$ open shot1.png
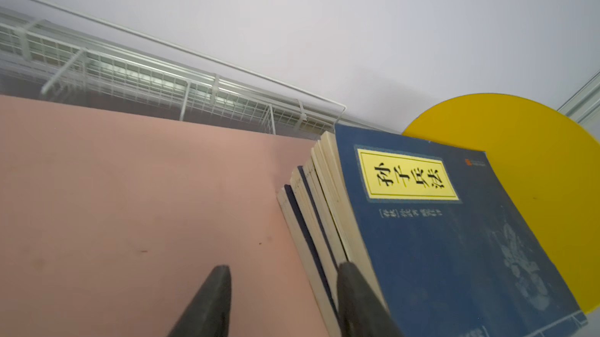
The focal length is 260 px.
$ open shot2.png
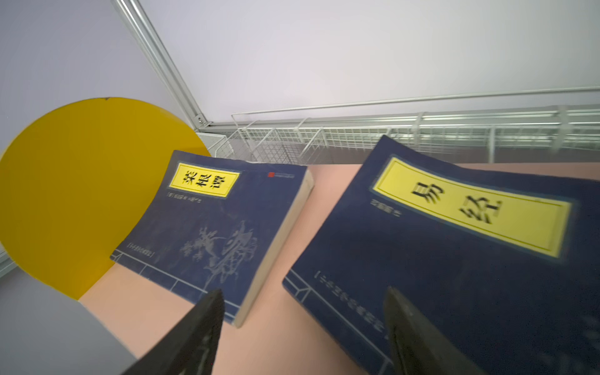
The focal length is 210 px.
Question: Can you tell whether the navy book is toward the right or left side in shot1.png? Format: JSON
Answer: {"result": "right"}

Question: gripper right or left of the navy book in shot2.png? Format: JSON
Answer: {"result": "right"}

